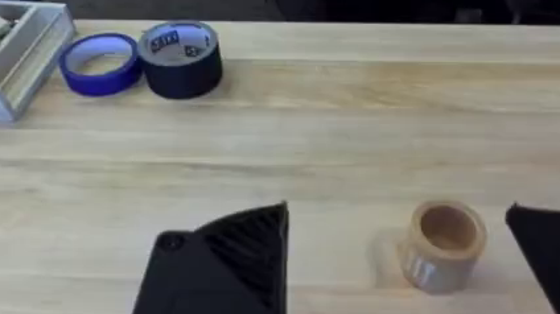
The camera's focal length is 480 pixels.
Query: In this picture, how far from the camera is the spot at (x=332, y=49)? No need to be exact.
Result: around 64 cm
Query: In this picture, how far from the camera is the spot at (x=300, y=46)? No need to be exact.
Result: around 64 cm
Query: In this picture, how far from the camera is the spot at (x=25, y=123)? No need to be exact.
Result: around 56 cm
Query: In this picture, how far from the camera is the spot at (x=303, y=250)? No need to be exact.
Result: around 43 cm
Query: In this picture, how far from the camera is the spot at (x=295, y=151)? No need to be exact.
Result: around 51 cm
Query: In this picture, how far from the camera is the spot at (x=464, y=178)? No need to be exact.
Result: around 48 cm
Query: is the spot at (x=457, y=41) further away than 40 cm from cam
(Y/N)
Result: Y
